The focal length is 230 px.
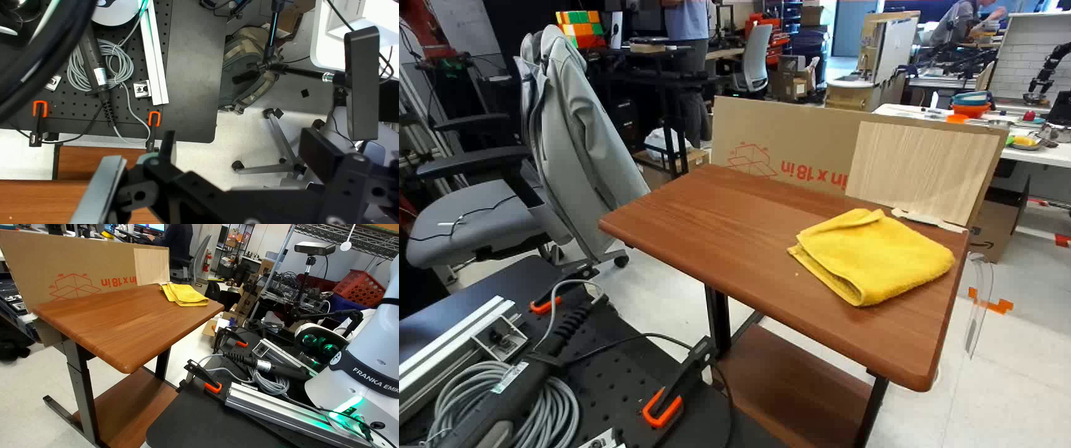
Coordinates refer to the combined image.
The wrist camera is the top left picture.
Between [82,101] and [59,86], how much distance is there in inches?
2.32

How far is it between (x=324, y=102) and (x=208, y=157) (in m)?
0.893

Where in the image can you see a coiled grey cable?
(126, 67)

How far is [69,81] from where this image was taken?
516 mm

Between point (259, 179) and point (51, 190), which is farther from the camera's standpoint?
point (259, 179)

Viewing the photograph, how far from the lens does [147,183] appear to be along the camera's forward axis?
3.86 inches

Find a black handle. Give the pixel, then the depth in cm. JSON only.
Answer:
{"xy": [93, 57], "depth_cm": 49.0}

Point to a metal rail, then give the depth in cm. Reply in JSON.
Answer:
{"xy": [153, 56], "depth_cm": 53.8}

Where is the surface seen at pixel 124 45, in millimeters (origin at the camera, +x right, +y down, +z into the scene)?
(-179, -159, 536)

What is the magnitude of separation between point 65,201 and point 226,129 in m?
1.024

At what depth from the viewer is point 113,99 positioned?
544 mm

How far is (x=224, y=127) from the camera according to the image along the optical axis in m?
1.428

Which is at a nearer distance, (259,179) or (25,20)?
(25,20)

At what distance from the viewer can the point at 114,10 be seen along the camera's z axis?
0.516 meters

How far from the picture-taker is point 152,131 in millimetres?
556

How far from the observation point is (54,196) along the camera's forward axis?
523 mm

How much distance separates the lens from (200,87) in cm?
58.8

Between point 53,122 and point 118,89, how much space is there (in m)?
0.160

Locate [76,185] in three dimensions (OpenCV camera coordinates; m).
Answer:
(-0.287, 0.168, 0.531)
